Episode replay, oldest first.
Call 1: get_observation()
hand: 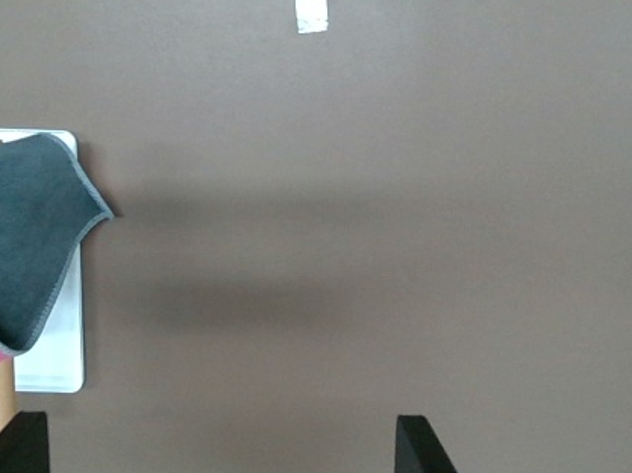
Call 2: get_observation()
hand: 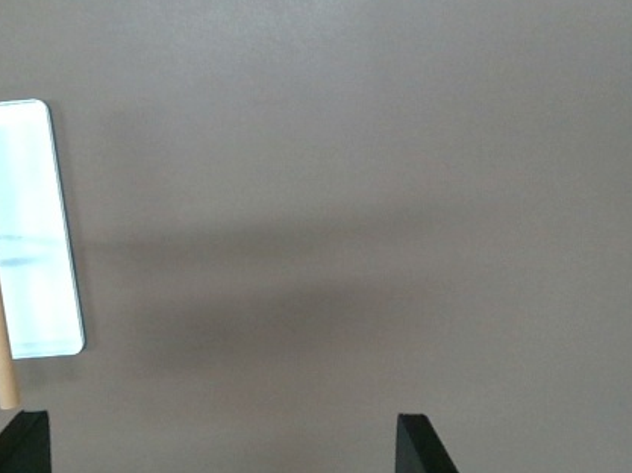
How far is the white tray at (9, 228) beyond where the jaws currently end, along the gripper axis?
About 0.372 m.
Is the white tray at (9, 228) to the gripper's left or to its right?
Left.
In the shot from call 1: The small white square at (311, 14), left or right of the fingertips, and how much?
Right 0.050 m.
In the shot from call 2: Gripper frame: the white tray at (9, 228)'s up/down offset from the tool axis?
Up 0.007 m.
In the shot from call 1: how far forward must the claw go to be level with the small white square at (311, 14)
About 0.338 m.
